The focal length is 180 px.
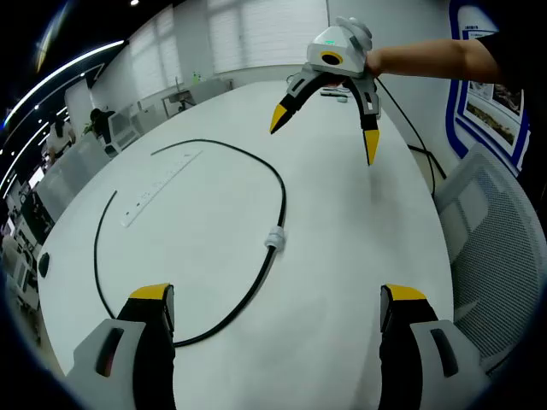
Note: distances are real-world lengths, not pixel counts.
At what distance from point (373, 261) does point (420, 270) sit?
79mm

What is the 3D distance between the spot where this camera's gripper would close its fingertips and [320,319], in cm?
8.7

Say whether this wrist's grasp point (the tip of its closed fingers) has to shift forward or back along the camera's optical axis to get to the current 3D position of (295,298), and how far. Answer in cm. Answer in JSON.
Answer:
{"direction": "forward", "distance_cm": 6.6}

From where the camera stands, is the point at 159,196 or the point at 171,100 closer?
the point at 159,196

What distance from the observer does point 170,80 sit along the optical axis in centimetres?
220.7

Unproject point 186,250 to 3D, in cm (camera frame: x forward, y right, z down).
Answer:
(23.3, -13.0, 6.3)

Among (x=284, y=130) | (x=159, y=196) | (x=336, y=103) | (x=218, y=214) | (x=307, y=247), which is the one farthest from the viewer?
(x=336, y=103)

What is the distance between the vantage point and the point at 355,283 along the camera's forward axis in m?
0.186

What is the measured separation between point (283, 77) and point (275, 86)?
3.094ft

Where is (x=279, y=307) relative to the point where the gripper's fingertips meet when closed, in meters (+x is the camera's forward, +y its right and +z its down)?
(0.060, -0.001, 0.050)

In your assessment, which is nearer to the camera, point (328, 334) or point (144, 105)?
point (328, 334)

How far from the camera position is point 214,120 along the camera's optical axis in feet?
2.153

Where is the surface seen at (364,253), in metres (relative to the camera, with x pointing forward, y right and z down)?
(0.212, 0.114, 0.061)

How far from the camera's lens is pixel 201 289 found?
19.1cm

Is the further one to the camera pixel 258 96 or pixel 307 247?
pixel 258 96

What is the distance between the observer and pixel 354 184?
0.310 m

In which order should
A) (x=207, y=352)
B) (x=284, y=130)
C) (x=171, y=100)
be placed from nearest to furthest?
(x=207, y=352), (x=284, y=130), (x=171, y=100)

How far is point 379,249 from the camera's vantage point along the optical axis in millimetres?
212

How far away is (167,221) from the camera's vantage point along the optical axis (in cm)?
27.5

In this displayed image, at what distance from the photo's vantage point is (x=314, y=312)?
16.8cm

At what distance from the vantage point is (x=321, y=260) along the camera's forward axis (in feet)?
0.695

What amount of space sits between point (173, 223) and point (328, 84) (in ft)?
1.105

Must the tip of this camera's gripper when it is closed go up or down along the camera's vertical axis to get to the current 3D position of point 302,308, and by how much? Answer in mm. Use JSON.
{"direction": "down", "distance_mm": 52}

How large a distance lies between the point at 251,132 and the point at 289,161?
0.690 ft

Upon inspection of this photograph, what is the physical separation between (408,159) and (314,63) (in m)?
0.360

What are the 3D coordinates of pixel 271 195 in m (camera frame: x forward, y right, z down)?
(0.303, -0.010, -0.019)

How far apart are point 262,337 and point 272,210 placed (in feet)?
0.595
